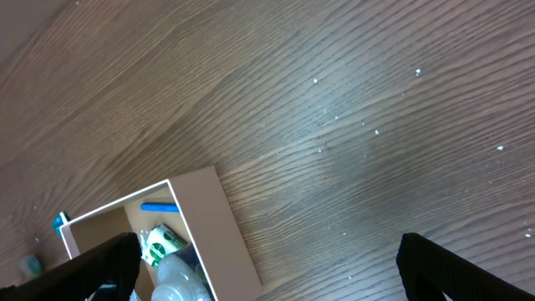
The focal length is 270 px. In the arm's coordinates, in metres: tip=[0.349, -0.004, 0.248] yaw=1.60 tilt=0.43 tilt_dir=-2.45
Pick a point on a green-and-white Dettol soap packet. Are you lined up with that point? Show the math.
Green-and-white Dettol soap packet: pixel (164, 242)
Where the gripper would land: (322, 159)
Error right in the picture ≈ -0.219 m
Error up in the picture ≈ -0.128 m
Picture right, in the arm's axes = (cos(yaw), sin(yaw)) = (cos(1.60), sin(1.60)) = (-0.029, 1.000)
Picture up, in the arm's axes = (-sin(yaw), cos(yaw)) = (-1.000, -0.029)
Move = error right × picture right + error up × picture up = -0.219 × (-0.029, 1.000) + (-0.128) × (-1.000, -0.029) = (0.134, -0.215) m
New position = tip + move = (0.349, -0.004) + (0.134, -0.215) = (0.483, -0.219) m
Length of the move = √(0.134² + (-0.215)²) = 0.253 m
Lined up (within 0.02 m)? 0.253 ≥ 0.02, so no
